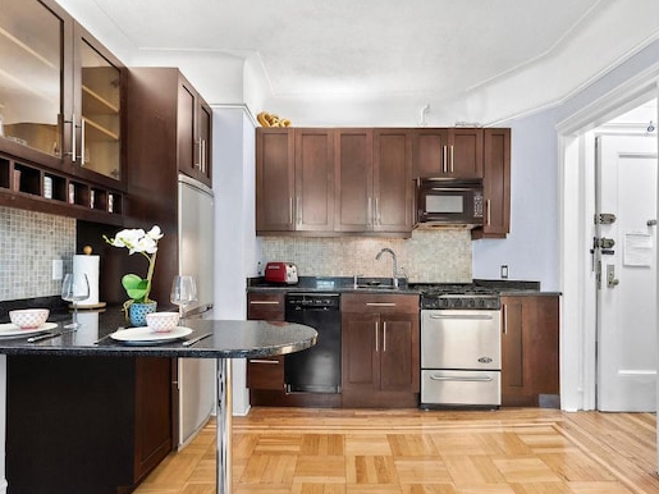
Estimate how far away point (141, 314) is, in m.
1.740
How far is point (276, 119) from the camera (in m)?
3.893
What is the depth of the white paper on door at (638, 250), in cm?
342.6
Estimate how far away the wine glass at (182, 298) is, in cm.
165.5
